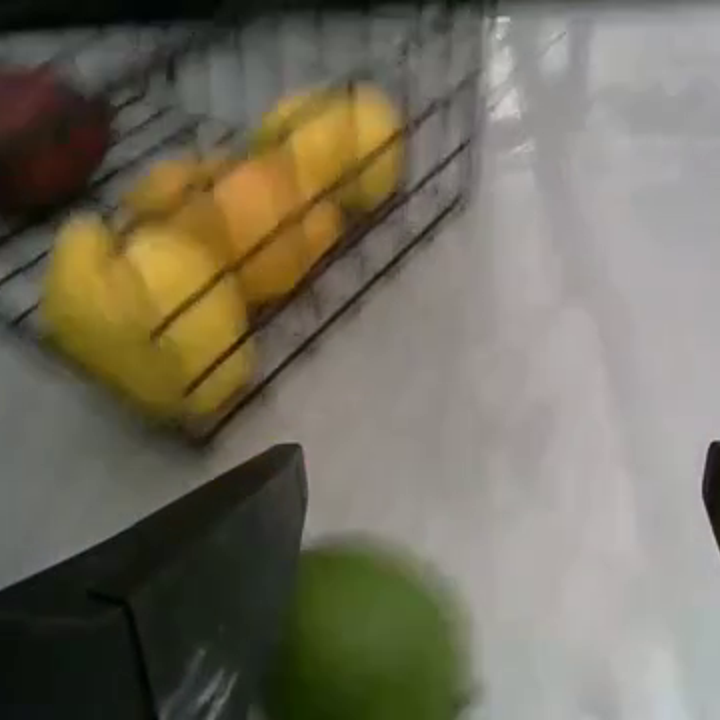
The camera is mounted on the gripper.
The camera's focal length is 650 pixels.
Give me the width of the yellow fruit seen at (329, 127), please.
I'd say 2.1in.

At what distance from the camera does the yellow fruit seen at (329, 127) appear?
Looks like 9.9in.

